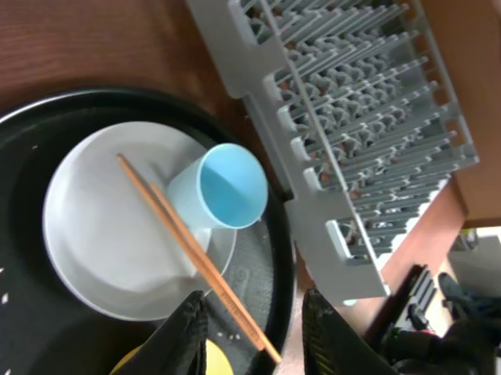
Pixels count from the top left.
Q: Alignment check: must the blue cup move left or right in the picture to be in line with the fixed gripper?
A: right
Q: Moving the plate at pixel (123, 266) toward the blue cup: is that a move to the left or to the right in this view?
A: right
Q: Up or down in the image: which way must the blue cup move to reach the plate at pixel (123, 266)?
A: down
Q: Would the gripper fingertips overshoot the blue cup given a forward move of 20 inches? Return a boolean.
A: true
